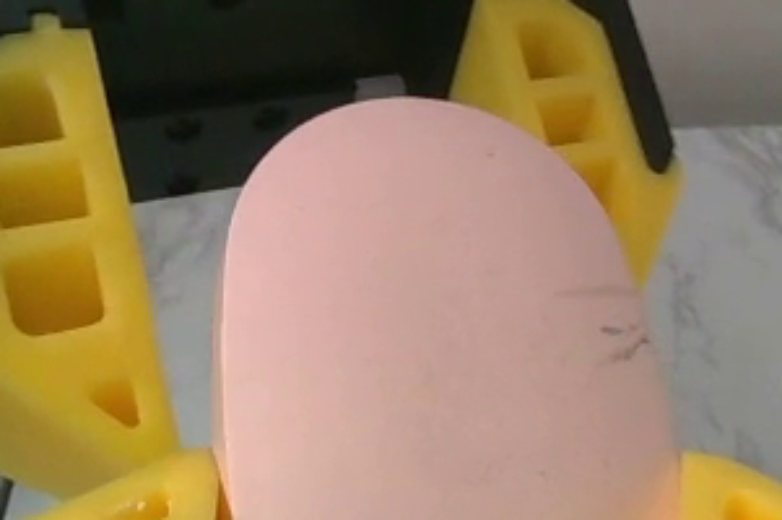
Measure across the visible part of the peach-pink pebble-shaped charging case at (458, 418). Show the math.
Real size ≈ 3.9 cm
Edge pixels: (216, 418), (668, 418)
Size in pixels = 668 − 216 = 452 px
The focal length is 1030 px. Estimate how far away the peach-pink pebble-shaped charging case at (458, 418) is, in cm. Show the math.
Depth = focal length × real size / size in pixels = 1030 × 3.9 / 452 = 8.9 cm
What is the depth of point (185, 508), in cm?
8.0
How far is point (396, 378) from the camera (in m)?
0.088
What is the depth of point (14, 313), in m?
0.122
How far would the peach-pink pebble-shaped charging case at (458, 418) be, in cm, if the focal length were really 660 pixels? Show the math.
Depth = focal length × real size / size in pixels = 660 × 3.9 / 452 = 5.7 cm
